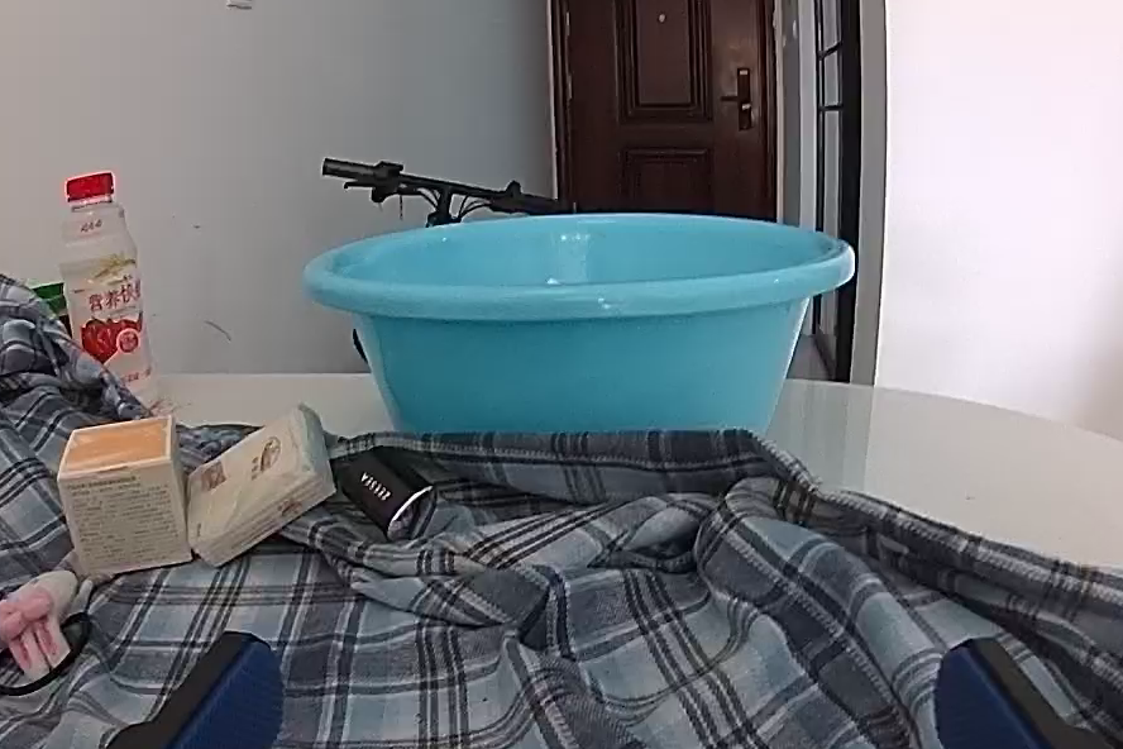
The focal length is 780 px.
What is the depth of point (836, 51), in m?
2.449
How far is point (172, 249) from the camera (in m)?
1.185
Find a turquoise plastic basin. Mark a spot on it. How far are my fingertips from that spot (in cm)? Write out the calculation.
Where the fingertips would meet: pixel (609, 629), depth ≈ 12.9 cm
Turquoise plastic basin: pixel (582, 318), depth ≈ 29.5 cm
Forward = object depth - fingertip depth = 29.5 - 12.9 = 16.6 cm
Right of the fingertips ≈ -0.9 cm
Down from the fingertips ≈ -7.3 cm
Total distance = √(forward² + right² + down²) = √(16.6² + (-0.9)² + (-7.3)²) = 18.2 cm
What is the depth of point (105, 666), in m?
0.245
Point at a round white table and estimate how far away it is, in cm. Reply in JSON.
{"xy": [1050, 457], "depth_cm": 42.3}
